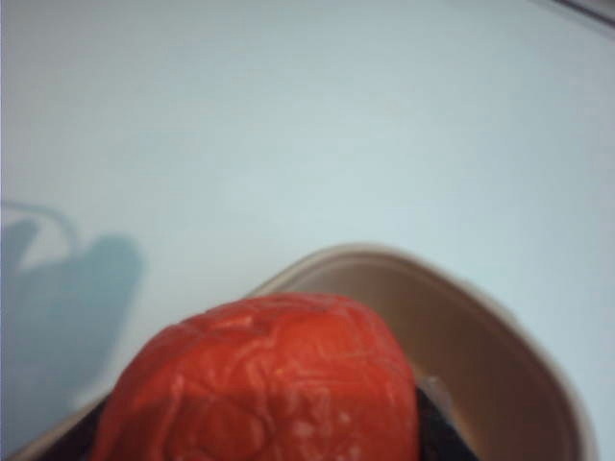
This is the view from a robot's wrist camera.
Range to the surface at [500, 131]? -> About 0.293 meters.
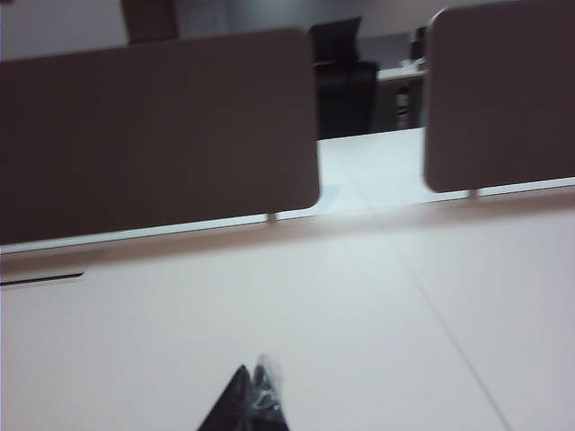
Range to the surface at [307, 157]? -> About 0.759 meters.
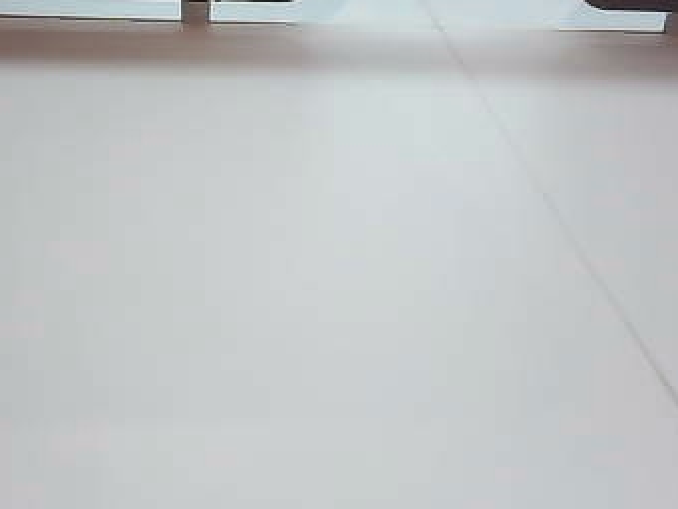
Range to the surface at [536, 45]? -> About 0.759 meters.
